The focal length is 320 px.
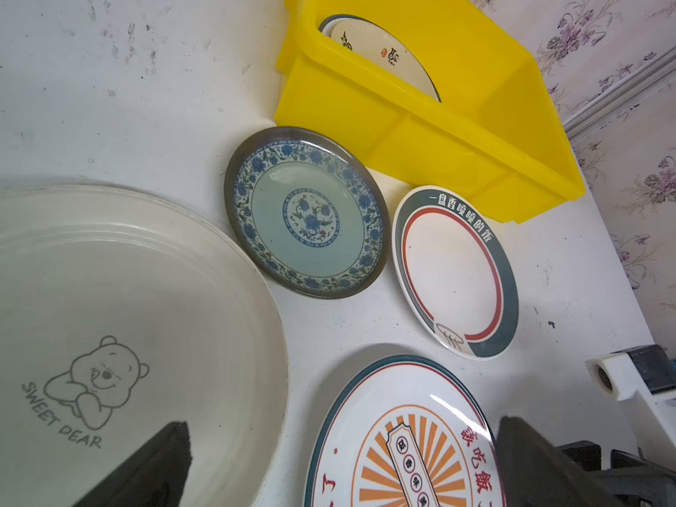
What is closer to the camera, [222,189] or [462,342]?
[222,189]

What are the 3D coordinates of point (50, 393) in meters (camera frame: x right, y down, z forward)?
(-0.144, 0.066, 0.161)

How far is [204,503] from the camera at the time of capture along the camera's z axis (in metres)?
0.173

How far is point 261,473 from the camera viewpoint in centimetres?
17.6

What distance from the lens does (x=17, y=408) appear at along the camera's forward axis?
15.4 cm

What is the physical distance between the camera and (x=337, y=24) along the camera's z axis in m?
0.361

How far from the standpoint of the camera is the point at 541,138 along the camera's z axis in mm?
419

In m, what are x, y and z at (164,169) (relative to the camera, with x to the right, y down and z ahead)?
(-0.126, -0.057, 0.234)

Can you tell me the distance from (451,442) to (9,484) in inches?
10.74

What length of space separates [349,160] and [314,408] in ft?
0.676

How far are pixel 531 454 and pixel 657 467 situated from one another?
237mm

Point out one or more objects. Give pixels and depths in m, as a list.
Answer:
- sunburst plate (409,467): 0.236 m
- large cream bear plate (61,321): 0.174 m

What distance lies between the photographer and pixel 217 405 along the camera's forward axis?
194 millimetres

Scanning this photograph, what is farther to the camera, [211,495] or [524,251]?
[524,251]

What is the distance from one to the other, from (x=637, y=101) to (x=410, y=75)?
0.635 meters

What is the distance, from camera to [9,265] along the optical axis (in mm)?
172

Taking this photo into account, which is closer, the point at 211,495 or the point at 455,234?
the point at 211,495

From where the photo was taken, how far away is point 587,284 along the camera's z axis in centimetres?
49.6
